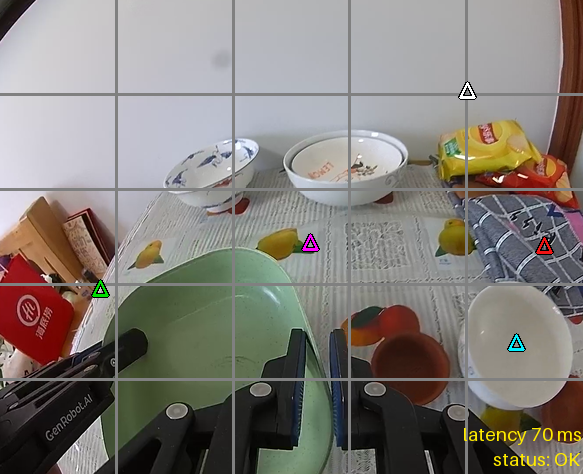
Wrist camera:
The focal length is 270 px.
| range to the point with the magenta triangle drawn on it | 14 inches |
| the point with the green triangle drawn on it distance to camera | 16 inches |
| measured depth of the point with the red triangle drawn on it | 9 inches |
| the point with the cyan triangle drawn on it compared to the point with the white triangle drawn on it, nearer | the point with the cyan triangle drawn on it |
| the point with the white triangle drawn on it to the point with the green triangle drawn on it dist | 31 inches |
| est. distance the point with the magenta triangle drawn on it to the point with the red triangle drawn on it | 13 inches |
